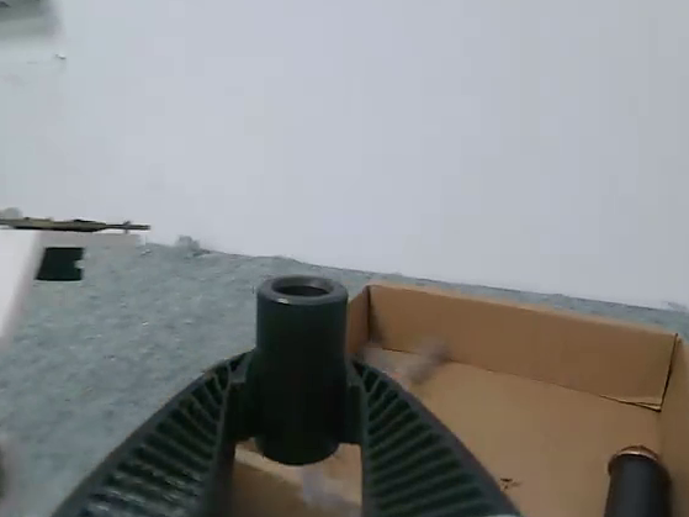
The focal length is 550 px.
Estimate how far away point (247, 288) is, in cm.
44.4
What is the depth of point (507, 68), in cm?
36.5
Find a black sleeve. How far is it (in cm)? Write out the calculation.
Location: (301, 353)
Edges: (247, 371), (347, 368)
Apparent size = √((347 - 247)² + (371 - 368)²) = 100 px
Actual size ≈ 2.1 cm
Distance = focal length × actual size / apparent size = 550 × 2.1 / 100 = 11.6 cm
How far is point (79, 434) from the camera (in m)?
0.270
